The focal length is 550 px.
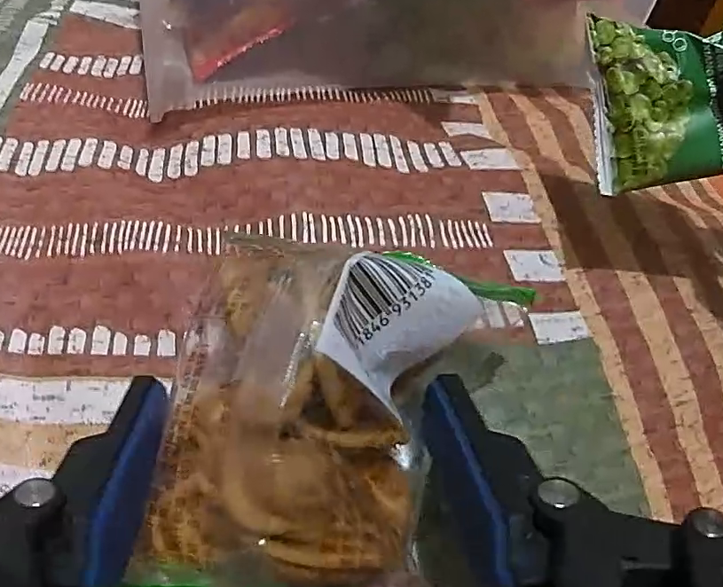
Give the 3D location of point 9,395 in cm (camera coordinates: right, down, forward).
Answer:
(-9.2, 2.9, 12.1)

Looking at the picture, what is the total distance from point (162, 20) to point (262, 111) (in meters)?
0.052

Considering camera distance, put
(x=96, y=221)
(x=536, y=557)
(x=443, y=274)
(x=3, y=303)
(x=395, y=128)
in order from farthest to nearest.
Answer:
1. (x=395, y=128)
2. (x=96, y=221)
3. (x=3, y=303)
4. (x=443, y=274)
5. (x=536, y=557)

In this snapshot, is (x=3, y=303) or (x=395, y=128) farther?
(x=395, y=128)

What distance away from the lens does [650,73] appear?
140 millimetres

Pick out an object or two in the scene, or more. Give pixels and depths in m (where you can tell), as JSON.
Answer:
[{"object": "clear plastic bin", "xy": [388, 50]}, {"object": "packet", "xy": [663, 103], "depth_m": 0.139}, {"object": "bed cover", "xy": [86, 209], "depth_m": 0.157}]

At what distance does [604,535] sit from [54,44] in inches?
10.62

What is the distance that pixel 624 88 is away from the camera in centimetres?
14.4

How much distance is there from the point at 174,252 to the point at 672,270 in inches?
6.74

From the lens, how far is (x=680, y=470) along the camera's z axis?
0.448ft

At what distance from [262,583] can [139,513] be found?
0.96 inches

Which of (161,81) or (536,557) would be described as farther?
(161,81)

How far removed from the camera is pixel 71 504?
0.070 metres

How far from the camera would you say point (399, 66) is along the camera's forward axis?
216 millimetres

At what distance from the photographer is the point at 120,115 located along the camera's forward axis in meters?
0.189

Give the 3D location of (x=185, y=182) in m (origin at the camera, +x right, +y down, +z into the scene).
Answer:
(-0.058, -0.037, 0.172)

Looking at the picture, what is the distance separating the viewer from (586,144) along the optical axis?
0.733ft

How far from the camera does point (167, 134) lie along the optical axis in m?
0.186
